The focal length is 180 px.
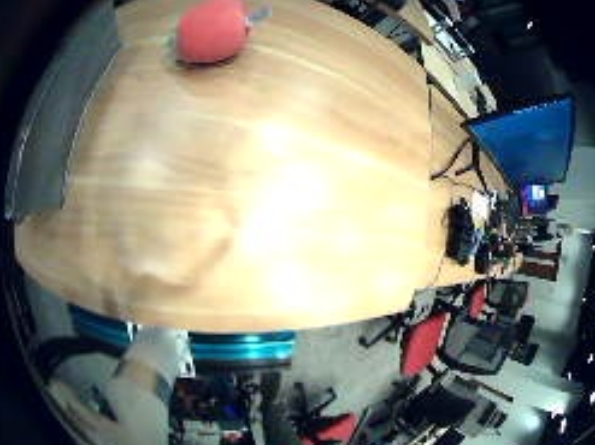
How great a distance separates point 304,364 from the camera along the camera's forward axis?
1076 millimetres

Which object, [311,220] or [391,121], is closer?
[311,220]

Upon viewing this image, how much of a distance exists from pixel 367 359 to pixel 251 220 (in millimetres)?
1710

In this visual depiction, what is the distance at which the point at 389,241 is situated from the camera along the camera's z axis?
0.340 m

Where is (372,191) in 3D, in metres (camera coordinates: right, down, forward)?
(0.141, -0.060, 0.320)

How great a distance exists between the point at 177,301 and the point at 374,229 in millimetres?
358

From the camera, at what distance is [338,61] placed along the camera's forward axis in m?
0.281

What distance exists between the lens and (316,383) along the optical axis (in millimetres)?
1122

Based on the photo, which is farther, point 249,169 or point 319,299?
point 319,299

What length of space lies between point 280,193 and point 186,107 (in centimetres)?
19.8

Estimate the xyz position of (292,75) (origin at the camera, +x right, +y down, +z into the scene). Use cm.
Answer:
(-1.8, -25.4, 26.0)

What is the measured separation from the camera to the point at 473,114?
1.783 feet

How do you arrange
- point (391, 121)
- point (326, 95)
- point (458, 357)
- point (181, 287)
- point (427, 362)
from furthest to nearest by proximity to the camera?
1. point (458, 357)
2. point (427, 362)
3. point (391, 121)
4. point (326, 95)
5. point (181, 287)

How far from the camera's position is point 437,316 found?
0.845 meters

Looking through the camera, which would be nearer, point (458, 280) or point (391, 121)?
point (391, 121)

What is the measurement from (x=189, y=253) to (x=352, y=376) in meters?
1.773

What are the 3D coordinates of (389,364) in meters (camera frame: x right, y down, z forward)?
(0.880, 1.482, 1.383)

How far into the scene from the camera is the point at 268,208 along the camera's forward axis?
0.265 metres

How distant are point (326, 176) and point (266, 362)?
39.5 centimetres

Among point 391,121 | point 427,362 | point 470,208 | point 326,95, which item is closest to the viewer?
point 326,95

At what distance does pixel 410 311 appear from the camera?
1109 mm

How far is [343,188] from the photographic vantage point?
301mm

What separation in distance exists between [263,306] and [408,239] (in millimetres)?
330
